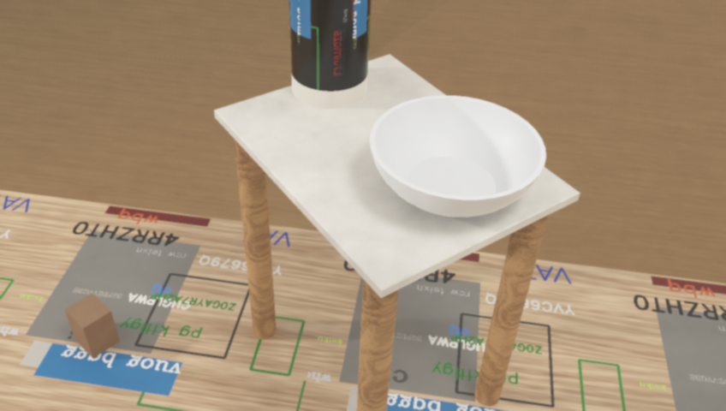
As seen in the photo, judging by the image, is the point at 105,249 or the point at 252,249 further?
the point at 105,249

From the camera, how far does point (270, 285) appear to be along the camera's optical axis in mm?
647

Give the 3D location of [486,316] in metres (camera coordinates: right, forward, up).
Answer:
(0.121, 0.717, -0.108)

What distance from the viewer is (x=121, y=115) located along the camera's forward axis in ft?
7.524

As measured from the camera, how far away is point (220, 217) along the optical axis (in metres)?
1.951

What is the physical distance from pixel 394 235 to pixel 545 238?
1556 millimetres

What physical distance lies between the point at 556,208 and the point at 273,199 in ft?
5.186

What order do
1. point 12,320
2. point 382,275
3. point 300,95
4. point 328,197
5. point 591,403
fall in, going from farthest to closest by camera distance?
point 12,320 → point 591,403 → point 300,95 → point 328,197 → point 382,275

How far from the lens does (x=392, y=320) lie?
460mm

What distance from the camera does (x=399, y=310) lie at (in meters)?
0.719

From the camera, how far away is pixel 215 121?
7.500ft

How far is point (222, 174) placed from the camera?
2.088 metres

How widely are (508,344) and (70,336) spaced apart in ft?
1.312

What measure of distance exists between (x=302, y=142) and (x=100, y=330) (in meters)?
0.282

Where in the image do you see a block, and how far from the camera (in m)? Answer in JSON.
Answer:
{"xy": [92, 324], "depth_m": 0.643}

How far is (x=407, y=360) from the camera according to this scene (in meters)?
0.673

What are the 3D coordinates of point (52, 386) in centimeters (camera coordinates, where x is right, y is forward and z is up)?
(-27.1, 64.0, -15.8)

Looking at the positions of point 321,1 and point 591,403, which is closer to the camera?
point 321,1
